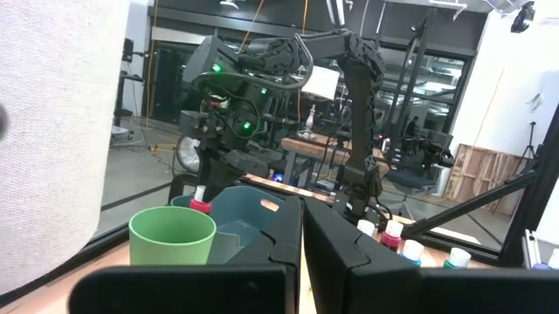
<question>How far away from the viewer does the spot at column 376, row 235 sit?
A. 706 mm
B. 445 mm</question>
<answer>A</answer>
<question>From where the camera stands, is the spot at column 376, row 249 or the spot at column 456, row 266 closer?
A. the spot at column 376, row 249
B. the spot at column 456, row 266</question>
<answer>A</answer>
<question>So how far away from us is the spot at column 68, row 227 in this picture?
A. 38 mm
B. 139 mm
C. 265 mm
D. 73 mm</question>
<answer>B</answer>
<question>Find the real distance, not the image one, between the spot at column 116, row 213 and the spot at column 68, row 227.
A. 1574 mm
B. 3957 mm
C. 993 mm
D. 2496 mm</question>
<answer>D</answer>
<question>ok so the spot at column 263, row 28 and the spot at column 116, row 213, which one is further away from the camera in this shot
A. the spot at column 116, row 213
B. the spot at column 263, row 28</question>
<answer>B</answer>
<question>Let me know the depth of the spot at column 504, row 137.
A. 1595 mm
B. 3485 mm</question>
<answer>B</answer>
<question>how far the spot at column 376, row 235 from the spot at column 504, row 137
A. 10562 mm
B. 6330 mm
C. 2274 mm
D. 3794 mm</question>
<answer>D</answer>
